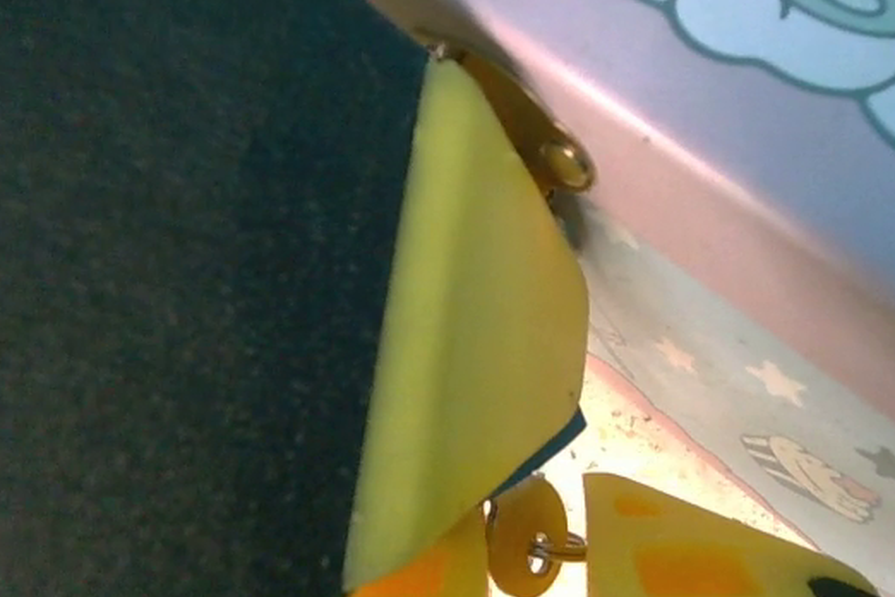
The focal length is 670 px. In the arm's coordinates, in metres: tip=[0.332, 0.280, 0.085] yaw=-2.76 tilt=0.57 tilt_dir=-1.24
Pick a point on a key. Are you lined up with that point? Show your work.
Key: pixel (530, 546)
Where the gripper would land: (538, 506)
Error right in the picture ≈ -0.001 m
Error up in the picture ≈ -0.004 m
Picture right, in the arm's axes = (cos(yaw), sin(yaw)) = (cos(-2.76), sin(-2.76)) = (-0.928, -0.372)
Picture up, in the arm's axes = (-sin(yaw), cos(yaw)) = (0.372, -0.928)
Move = error right × picture right + error up × picture up = -0.001 × (-0.928, -0.372) + (-0.004) × (0.372, -0.928) = (-0.001, 0.004) m
Goal = tip + move = (0.332, 0.280) + (-0.001, 0.004) = (0.331, 0.284) m
Length of the move = √((-0.001)² + 0.004²) = 0.004 m
Lined up (within 0.02 m)? 0.004 < 0.02, so yes
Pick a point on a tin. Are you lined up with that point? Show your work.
Tin: pixel (801, 96)
Where the gripper would land: (538, 506)
Error right in the picture ≈ 0.023 m
Error up in the picture ≈ 0.045 m
Picture right, in the arm's axes = (cos(yaw), sin(yaw)) = (cos(-2.76), sin(-2.76)) = (-0.928, -0.372)
Picture up, in the arm's axes = (-sin(yaw), cos(yaw)) = (0.372, -0.928)
Move = error right × picture right + error up × picture up = 0.023 × (-0.928, -0.372) + 0.045 × (0.372, -0.928) = (-0.005, -0.050) m
Goal = tip + move = (0.332, 0.280) + (-0.005, -0.050) = (0.327, 0.230) m
Length of the move = √((-0.005)² + (-0.050)²) = 0.050 m
Lined up (within 0.02 m)? 0.050 ≥ 0.02, so no
